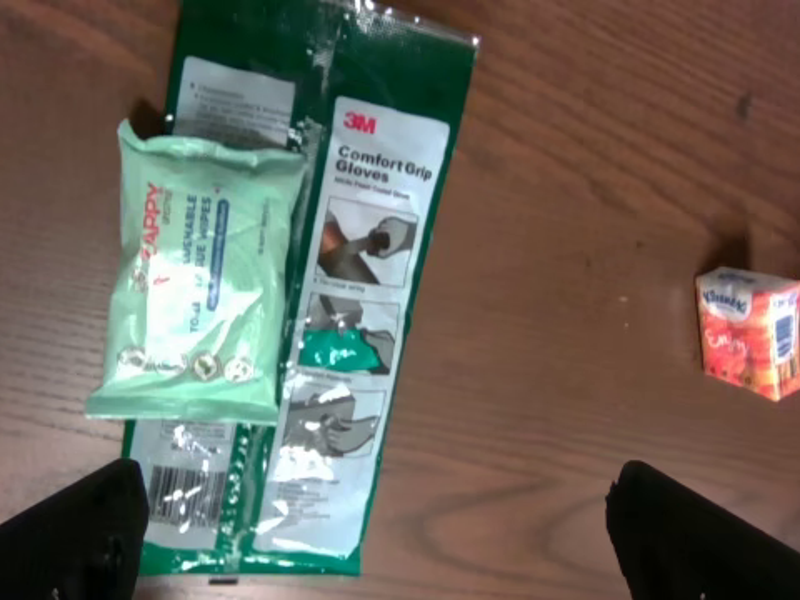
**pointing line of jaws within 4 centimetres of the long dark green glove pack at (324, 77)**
No.

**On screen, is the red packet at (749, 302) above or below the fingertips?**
Above.

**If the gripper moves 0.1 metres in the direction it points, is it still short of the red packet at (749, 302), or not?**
Yes.

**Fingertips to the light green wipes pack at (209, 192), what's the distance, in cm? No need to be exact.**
17 centimetres.

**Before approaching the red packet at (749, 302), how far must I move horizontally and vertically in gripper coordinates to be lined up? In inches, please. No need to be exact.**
Right: 9 inches, then down: 3 inches.

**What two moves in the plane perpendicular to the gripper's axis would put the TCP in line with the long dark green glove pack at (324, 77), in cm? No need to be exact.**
Left: 2 centimetres, then up: 6 centimetres.

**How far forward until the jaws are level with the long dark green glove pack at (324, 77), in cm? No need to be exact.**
20 centimetres.

